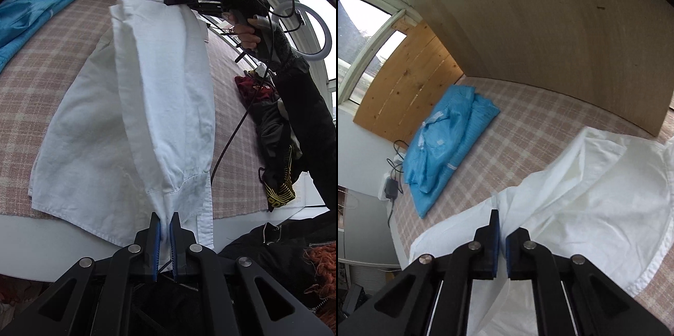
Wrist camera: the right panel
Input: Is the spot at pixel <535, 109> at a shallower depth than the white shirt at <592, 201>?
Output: Nope.
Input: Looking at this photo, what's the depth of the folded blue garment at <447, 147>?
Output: The camera sees the folded blue garment at <447, 147> at a depth of 0.289 m.
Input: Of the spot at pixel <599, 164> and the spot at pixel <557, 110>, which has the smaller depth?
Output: Comparing the spot at pixel <599, 164> and the spot at pixel <557, 110>, the smaller distance from the camera belongs to the spot at pixel <599, 164>.
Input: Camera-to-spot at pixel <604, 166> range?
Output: Relative to the camera, the spot at pixel <604, 166> sits at a depth of 0.142 m.
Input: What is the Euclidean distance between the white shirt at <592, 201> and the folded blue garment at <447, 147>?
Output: The actual distance between the white shirt at <592, 201> and the folded blue garment at <447, 147> is close to 0.257 m.
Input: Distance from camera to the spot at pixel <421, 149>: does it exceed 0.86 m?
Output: Nope.
